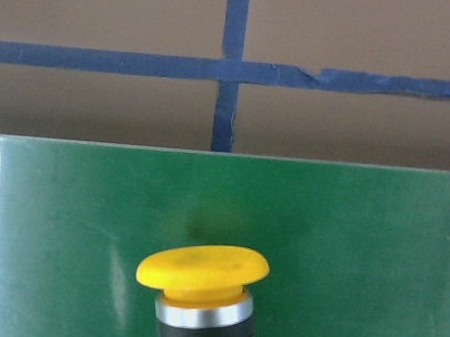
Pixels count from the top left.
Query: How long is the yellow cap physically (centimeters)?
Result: 3.9
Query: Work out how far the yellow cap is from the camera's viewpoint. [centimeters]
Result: 14.7
